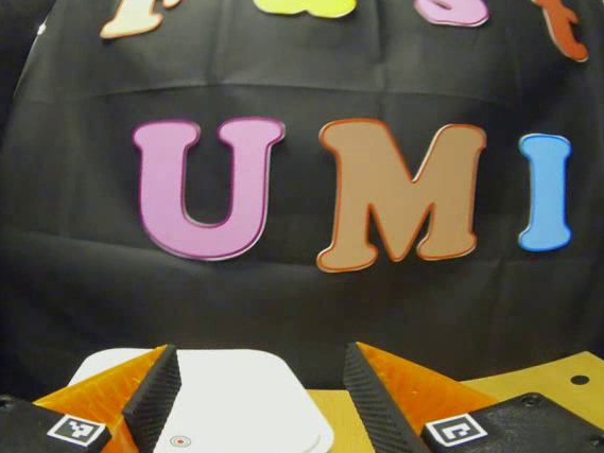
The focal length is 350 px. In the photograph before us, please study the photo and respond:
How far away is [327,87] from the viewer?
1.876 feet

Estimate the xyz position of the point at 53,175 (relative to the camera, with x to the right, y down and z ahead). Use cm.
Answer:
(-55.8, -11.7, 59.9)

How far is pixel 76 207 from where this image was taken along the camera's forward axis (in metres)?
0.605

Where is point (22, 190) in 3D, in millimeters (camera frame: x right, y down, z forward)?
(-660, -78, 592)

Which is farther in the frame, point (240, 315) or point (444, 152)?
point (240, 315)

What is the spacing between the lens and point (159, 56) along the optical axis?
57.8cm

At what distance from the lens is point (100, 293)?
0.616 m

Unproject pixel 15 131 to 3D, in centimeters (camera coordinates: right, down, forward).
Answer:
(-71.6, -25.3, 58.1)

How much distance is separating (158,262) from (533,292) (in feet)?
2.556

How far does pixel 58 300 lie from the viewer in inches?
24.14

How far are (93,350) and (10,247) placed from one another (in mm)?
353

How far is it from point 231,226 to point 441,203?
0.386 m

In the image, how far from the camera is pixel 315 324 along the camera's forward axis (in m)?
0.625

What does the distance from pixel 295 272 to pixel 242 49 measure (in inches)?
19.91

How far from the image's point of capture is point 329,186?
1.895 ft

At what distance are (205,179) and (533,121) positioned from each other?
2.256 ft

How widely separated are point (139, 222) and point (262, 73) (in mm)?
411

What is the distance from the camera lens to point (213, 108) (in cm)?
57.6

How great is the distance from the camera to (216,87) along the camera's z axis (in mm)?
574
